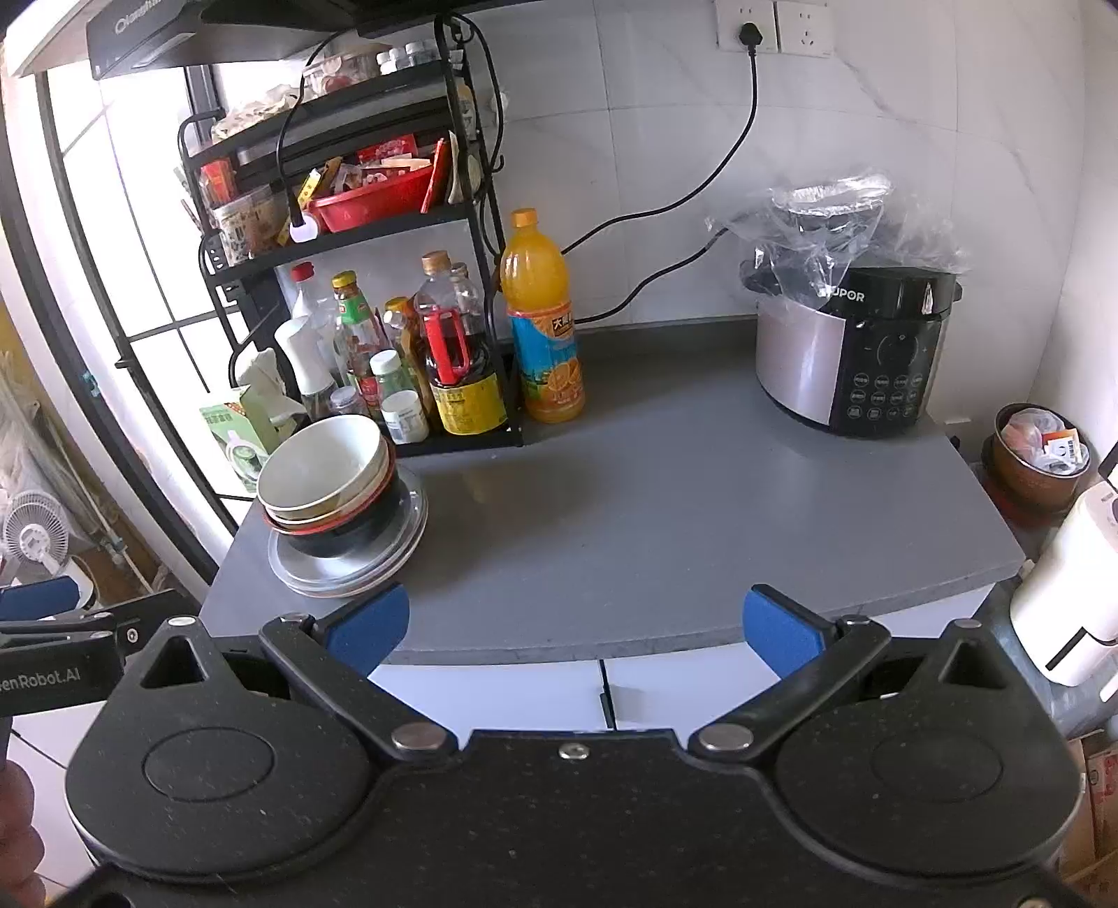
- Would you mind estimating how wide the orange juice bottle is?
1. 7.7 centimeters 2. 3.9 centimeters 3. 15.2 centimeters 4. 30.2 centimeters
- 1
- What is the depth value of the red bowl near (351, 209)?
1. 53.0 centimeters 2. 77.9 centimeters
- 1
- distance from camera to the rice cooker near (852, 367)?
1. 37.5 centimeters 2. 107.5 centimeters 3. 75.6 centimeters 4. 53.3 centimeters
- 4
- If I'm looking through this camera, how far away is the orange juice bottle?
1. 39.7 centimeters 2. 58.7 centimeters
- 2
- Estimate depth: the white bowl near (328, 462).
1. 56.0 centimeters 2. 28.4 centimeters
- 1
